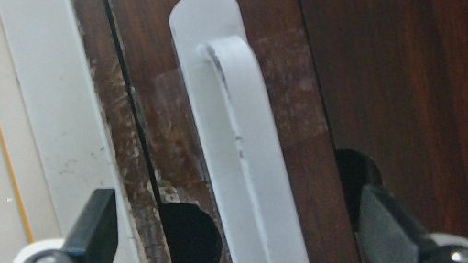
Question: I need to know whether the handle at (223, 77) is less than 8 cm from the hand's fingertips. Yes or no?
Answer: yes

